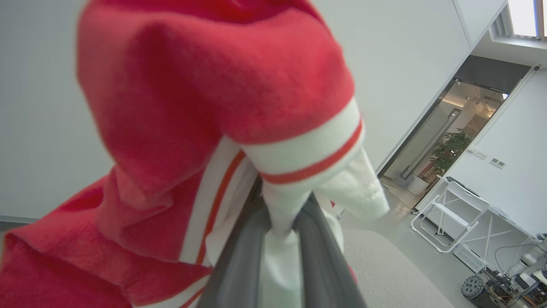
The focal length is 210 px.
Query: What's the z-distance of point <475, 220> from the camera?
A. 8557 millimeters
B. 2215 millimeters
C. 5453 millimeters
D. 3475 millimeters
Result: B. 2215 millimeters
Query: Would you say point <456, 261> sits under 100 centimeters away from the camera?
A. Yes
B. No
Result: B. No
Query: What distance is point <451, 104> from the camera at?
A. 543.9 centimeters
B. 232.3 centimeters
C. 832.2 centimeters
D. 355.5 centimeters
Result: D. 355.5 centimeters
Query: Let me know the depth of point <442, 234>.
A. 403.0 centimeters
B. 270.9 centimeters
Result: B. 270.9 centimeters
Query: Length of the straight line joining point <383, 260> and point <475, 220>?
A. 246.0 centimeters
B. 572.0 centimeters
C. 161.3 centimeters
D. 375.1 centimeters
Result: A. 246.0 centimeters
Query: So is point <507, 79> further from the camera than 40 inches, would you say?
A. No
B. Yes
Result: B. Yes
